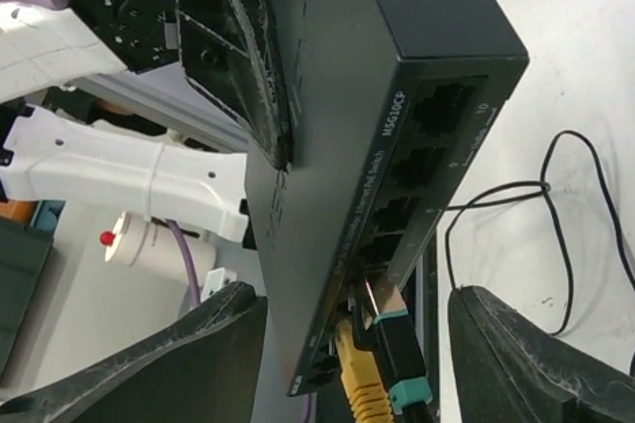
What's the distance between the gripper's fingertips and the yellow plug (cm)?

2.9cm

